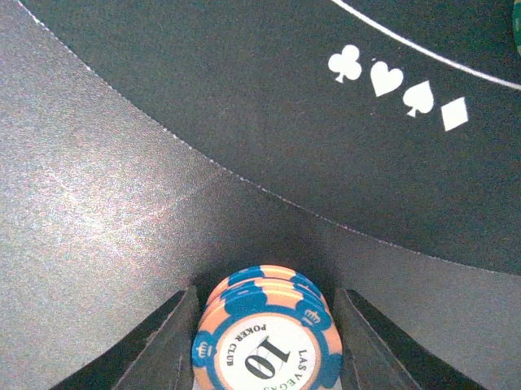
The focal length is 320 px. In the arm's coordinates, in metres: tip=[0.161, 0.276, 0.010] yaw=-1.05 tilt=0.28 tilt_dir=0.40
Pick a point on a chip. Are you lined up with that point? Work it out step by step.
Chip: pixel (269, 337)
Spot straight below the gripper: (266, 306)
Gap right in the picture ≈ 0.000 m
Gap up in the picture ≈ 0.001 m
Picture right, in the arm's axes = (cos(yaw), sin(yaw)) = (cos(-1.05), sin(-1.05)) = (0.498, -0.867)
Picture up, in the arm's axes = (-sin(yaw), cos(yaw)) = (0.867, 0.498)
Move = gap right × picture right + gap up × picture up = 0.000 × (0.498, -0.867) + 0.001 × (0.867, 0.498) = (0.001, 0.000) m
Target = tip + move = (0.161, 0.276) + (0.001, 0.000) = (0.162, 0.276) m
Distance to move = √(0.001² + 0.000²) = 0.001 m
Lined up (within 0.02 m)? 0.001 < 0.02, so yes
